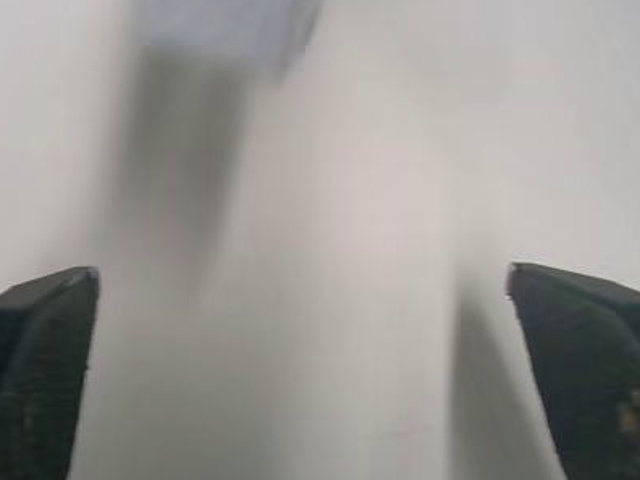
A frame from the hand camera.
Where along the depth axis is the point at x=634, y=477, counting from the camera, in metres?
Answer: 0.074 metres
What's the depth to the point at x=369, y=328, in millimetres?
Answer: 125 millimetres
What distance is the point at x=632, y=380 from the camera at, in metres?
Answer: 0.074 metres
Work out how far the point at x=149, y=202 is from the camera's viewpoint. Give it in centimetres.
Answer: 13.2 centimetres
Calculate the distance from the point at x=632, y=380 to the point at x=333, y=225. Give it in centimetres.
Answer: 7.1 centimetres
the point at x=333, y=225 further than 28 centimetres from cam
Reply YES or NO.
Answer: NO
